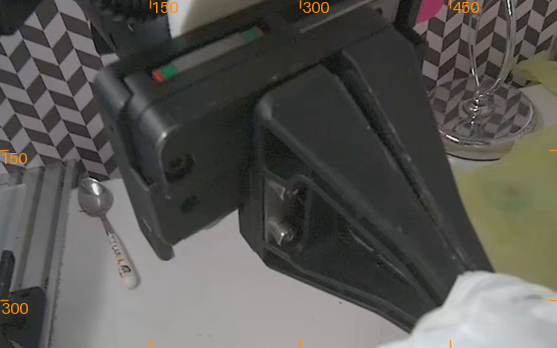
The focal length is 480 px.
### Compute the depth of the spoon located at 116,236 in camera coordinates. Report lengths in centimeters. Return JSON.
{"value_cm": 54.7}

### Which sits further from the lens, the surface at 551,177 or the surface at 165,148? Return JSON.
{"value": "surface at 551,177"}

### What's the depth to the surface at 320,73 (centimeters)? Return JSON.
{"value_cm": 12.3}

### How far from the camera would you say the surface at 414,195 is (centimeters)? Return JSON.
{"value_cm": 11.8}

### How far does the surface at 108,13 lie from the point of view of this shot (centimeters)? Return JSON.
{"value_cm": 13.8}

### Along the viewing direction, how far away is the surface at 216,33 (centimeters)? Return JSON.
{"value_cm": 12.4}

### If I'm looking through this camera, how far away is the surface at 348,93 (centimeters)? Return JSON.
{"value_cm": 12.8}

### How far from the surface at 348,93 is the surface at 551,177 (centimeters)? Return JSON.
{"value_cm": 51.6}

